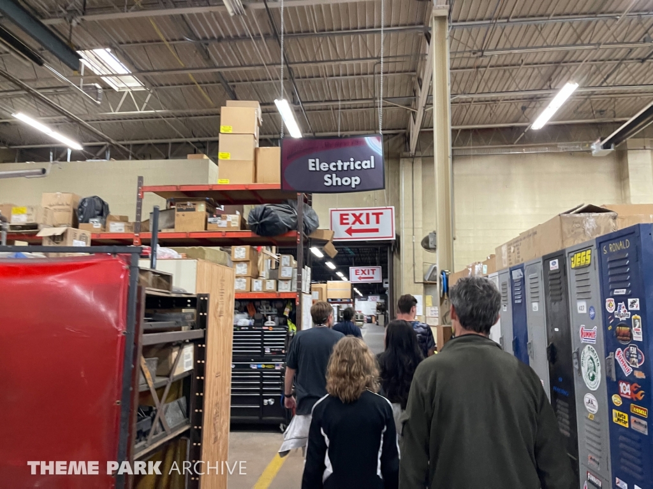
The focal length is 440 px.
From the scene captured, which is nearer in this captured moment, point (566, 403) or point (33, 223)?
point (566, 403)

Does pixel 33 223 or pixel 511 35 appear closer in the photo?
pixel 33 223

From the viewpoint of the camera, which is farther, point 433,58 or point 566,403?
point 433,58

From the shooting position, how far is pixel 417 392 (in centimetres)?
172

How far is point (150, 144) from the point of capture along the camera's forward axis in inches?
529

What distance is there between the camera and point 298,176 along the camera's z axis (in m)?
4.50

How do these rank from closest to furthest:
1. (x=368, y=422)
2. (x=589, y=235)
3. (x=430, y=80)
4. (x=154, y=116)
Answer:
(x=368, y=422), (x=589, y=235), (x=430, y=80), (x=154, y=116)

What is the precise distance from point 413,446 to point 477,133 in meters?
12.2

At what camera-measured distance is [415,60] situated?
916 cm

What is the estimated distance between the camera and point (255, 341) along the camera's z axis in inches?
257

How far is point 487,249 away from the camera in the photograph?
12.0 meters

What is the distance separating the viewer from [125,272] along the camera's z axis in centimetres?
184

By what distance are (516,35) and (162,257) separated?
8.02 meters

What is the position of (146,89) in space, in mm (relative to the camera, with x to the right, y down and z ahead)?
(-4064, -3516, 10008)

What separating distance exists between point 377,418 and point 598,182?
40.6 feet

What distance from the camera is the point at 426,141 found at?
12766 mm

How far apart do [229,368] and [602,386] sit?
260 centimetres

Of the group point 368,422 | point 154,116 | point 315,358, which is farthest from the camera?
point 154,116

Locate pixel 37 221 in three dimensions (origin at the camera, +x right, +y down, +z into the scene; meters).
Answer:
(-3.76, -0.30, 5.76)

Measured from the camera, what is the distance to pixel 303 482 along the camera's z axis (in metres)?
2.27

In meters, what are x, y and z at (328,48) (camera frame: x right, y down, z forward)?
(0.03, -3.89, 8.73)

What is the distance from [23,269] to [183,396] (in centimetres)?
127

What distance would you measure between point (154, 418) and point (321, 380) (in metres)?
1.80
